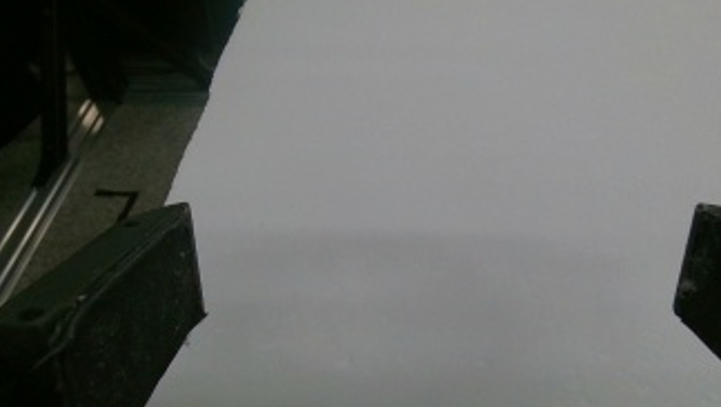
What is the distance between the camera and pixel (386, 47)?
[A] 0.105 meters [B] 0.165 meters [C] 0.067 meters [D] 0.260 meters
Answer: D
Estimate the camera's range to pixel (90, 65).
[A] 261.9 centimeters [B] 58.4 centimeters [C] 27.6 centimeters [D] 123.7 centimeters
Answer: D
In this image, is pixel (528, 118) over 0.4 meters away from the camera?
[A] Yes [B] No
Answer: B
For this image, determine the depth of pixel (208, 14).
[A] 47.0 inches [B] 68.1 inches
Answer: A
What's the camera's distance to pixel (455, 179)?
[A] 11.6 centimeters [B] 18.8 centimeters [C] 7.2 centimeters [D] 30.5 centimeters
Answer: B
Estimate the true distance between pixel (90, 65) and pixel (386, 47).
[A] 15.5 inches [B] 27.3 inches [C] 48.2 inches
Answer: C
